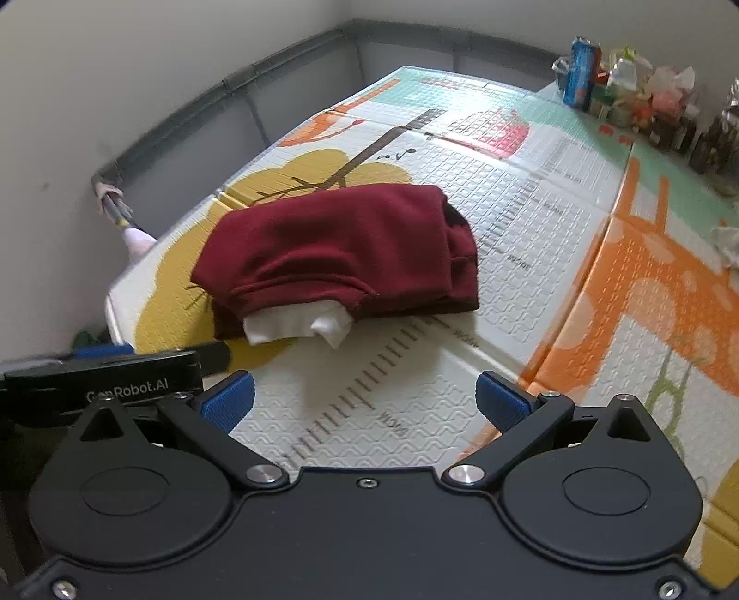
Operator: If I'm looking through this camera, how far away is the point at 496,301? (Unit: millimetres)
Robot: 336 millimetres
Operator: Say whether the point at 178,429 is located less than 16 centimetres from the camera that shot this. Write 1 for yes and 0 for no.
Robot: 1
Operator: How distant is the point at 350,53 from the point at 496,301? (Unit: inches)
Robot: 70 inches
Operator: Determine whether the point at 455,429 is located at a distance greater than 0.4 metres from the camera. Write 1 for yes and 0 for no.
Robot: 0
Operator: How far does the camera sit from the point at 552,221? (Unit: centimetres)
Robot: 38 centimetres
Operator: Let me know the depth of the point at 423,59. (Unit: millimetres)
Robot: 1365 millimetres
